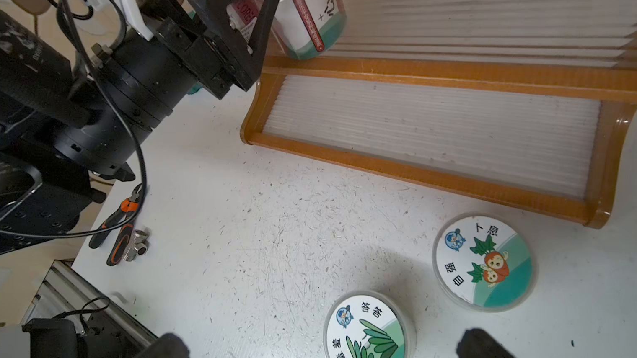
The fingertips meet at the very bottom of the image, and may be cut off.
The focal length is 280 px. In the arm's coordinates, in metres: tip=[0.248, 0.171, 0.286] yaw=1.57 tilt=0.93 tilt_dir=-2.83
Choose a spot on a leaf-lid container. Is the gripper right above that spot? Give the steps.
Leaf-lid container: at (366, 342)
Where the gripper would land: (396, 331)
Gap right in the picture ≈ -0.028 m
Gap up in the picture ≈ -0.009 m
Picture right, in the arm's axes = (cos(yaw), sin(yaw)) = (cos(1.57), sin(1.57)) = (0.001, 1.000)
Picture up, in the arm's axes = (-sin(yaw), cos(yaw)) = (-1.000, 0.001)
Move = gap right · picture right + gap up · picture up = -0.028 · (0.001, 1.000) + (-0.009) · (-1.000, 0.001) = (0.009, -0.028) m
New position = tip + move = (0.248, 0.171) + (0.009, -0.028) = (0.257, 0.143) m
Distance to move = √(0.009² + (-0.028)²) = 0.029 m
Lined up (within 0.02 m)? 0.029 ≥ 0.02, so no
